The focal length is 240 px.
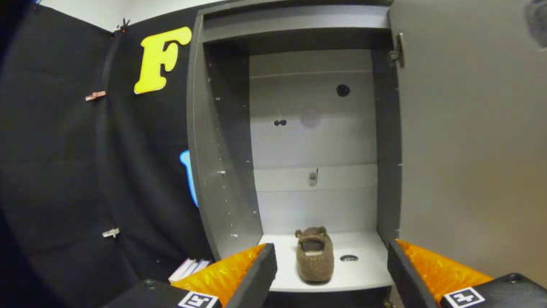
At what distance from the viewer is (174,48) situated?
3.013 ft

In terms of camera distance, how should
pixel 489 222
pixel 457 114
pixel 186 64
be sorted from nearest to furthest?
pixel 489 222
pixel 457 114
pixel 186 64

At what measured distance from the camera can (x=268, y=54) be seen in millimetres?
640

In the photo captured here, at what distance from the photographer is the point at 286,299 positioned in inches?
22.66

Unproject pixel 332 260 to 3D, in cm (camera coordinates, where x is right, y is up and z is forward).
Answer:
(11.0, -25.9, 44.0)

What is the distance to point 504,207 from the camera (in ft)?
0.380

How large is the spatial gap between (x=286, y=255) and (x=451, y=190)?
456 mm

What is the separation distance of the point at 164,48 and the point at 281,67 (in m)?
0.692

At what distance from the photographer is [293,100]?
2.094 ft

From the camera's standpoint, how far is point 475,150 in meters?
0.158

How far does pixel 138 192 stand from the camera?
3.084 feet

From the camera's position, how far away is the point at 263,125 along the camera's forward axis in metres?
0.661

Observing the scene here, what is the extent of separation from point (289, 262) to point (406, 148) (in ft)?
1.321

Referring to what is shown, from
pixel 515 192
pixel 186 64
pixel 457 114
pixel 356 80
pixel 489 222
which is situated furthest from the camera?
pixel 186 64

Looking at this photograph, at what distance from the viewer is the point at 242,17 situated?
0.397 meters

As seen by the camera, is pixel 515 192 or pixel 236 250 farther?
pixel 236 250

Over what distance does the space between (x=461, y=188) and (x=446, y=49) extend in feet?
0.585

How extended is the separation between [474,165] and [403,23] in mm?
281

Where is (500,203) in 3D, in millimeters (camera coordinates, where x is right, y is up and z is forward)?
(180, -52, 121)

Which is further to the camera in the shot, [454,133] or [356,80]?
[356,80]

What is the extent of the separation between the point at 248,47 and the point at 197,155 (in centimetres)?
33.1

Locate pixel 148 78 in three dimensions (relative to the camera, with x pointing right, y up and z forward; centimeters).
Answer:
(-60.9, 38.0, 94.1)

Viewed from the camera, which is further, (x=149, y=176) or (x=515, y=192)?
(x=149, y=176)
